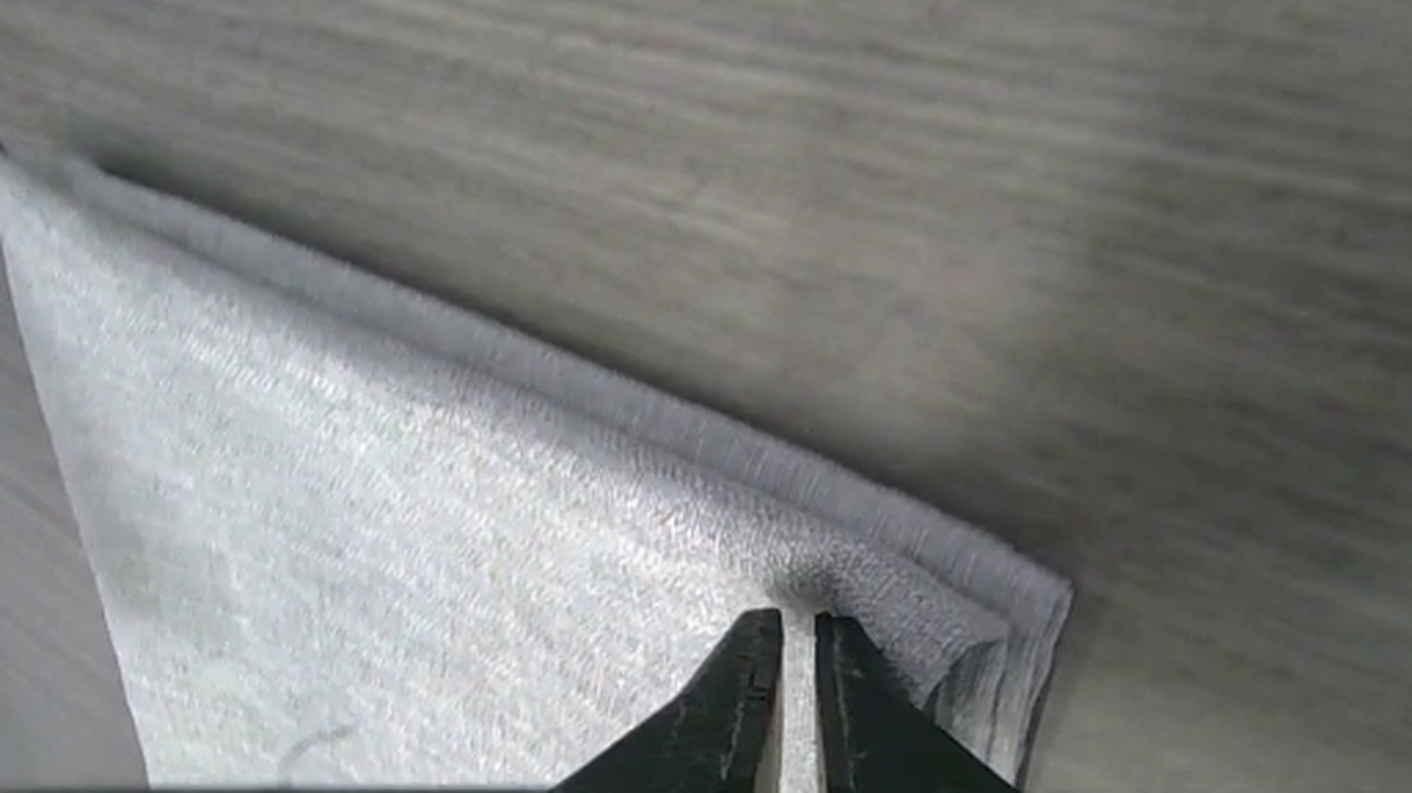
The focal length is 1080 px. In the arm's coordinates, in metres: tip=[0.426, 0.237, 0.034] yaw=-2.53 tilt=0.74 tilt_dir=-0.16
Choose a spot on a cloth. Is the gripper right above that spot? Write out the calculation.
Cloth: at (403, 543)
Spot straight below the gripper: (830, 611)
Offset right in the image ≈ -0.102 m
Offset up in the image ≈ -0.015 m, ignoring height (the point only appears above the landing spot because of the viewpoint)
Image right, in the arm's axes = (cos(yaw), sin(yaw)) = (cos(-2.53), sin(-2.53)) = (-0.819, -0.574)
Image up, in the arm's axes = (-sin(yaw), cos(yaw)) = (0.574, -0.819)
Move = offset right × image right + offset up × image up = -0.102 × (-0.819, -0.574) + (-0.015) × (0.574, -0.819) = (0.075, 0.071) m
Target = tip + move = (0.426, 0.237) + (0.075, 0.071) = (0.501, 0.308) m
Distance to move = √(0.075² + 0.071²) = 0.103 m
Lined up (within 0.02 m)? 0.103 ≥ 0.02, so no
